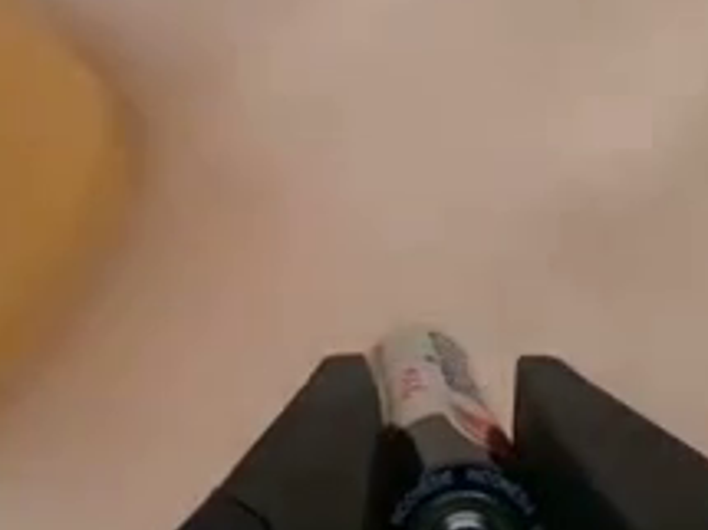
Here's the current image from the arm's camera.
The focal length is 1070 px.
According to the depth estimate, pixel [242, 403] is 0.254 meters from the camera.
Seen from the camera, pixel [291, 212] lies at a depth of 0.258 meters.
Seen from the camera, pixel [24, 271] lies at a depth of 0.253 meters.
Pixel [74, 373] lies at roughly 0.274 meters from the camera.
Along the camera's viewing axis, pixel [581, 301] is 0.227 meters out.
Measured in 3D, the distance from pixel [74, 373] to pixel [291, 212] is 0.071 meters.
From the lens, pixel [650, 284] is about 0.222 meters away.
